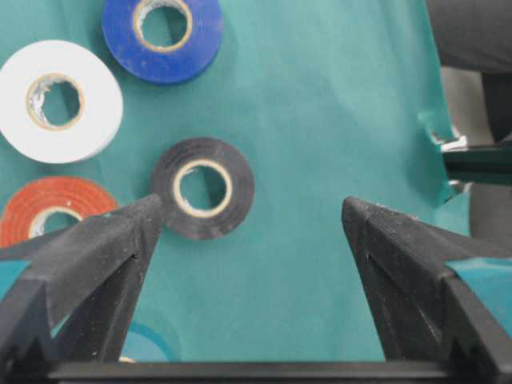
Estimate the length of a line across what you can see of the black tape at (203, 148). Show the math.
Actual size ≈ 6.7 cm
Opposite edges: (185, 140), (224, 235)
Size in the image = √((224 - 185)² + (235 - 140)²) = 103 px
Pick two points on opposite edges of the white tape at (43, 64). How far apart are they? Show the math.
Actual size ≈ 7.8 cm
Opposite edges: (61, 41), (61, 162)
Size in the image = 162 - 41 = 121 px
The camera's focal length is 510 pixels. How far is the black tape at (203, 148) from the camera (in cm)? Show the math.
Depth = focal length · actual size / size in the image = 510 · 6.7 / 103 = 33.2 cm
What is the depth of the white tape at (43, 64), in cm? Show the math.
Depth = focal length · actual size / size in the image = 510 · 7.8 / 121 = 32.9 cm
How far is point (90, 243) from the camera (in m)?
0.113
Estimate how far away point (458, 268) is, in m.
0.099
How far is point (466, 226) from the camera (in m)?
0.364
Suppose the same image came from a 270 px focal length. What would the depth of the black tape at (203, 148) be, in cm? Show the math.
Depth = focal length · actual size / size in the image = 270 · 6.7 / 103 = 17.6 cm
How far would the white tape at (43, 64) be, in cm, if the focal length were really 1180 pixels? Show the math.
Depth = focal length · actual size / size in the image = 1180 · 7.8 / 121 = 76.1 cm
